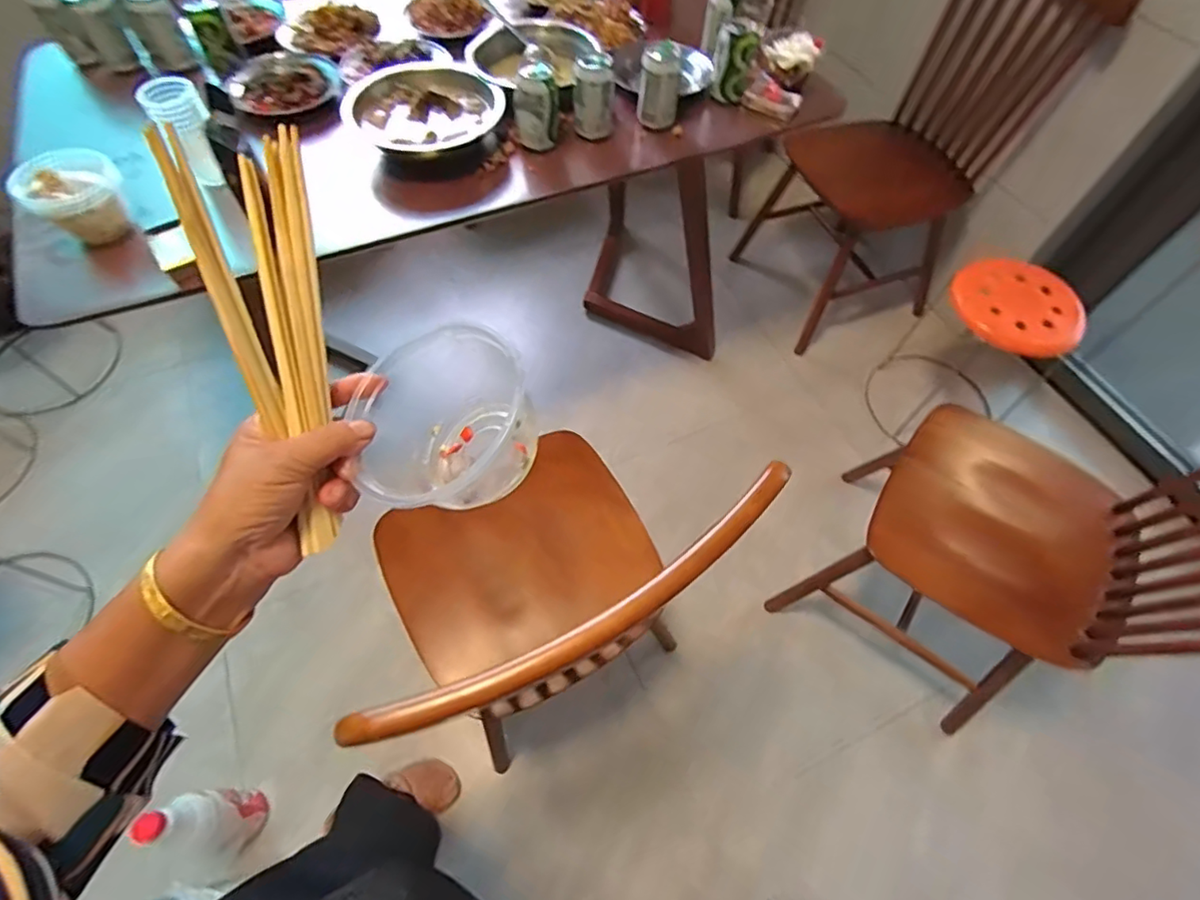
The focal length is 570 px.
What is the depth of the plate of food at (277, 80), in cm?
100.5
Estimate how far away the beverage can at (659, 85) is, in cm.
96.4
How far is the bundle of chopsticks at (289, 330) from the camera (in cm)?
31.5
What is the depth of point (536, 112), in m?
0.887
